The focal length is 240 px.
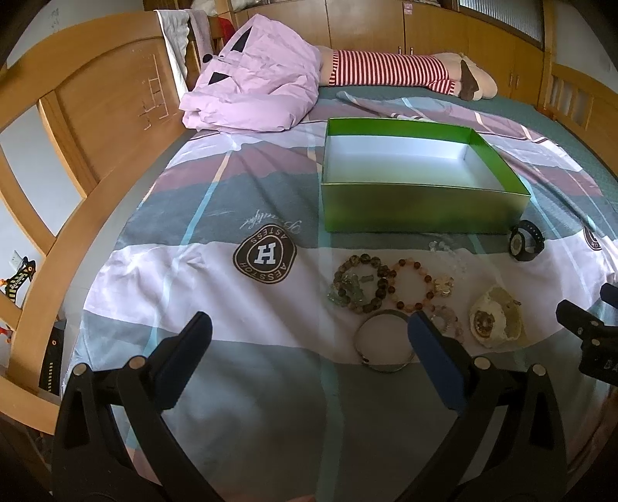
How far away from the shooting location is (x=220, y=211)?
0.346 m

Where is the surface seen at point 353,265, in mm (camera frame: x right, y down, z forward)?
(48, 21, 254)

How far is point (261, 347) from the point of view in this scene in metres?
0.205

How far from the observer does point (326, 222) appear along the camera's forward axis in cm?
27.6

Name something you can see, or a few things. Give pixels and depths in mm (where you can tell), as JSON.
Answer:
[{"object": "cream watch", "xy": [496, 318], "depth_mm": 156}, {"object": "amber bead bracelet", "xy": [413, 285]}, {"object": "crumpled pink quilt", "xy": [254, 96], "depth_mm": 487}, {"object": "dark bead bracelet", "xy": [361, 284]}, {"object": "black watch", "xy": [526, 239]}, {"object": "open green box", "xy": [420, 210], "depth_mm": 245}]

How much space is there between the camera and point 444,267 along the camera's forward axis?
0.238m

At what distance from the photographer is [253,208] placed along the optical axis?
0.335 m

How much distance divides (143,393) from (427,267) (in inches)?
10.44

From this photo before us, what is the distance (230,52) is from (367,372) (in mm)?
845

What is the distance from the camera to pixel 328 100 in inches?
25.83

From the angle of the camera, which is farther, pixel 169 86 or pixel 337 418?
pixel 169 86

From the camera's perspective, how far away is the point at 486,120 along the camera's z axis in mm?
511

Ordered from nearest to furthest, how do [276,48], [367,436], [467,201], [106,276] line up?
[367,436] → [467,201] → [106,276] → [276,48]

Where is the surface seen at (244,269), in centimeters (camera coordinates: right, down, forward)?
(-7.5, 2.8, 26.7)

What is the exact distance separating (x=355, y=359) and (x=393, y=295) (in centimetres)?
7.6

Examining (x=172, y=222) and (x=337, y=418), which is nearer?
(x=337, y=418)

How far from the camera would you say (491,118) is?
510 mm

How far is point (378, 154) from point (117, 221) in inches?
20.85
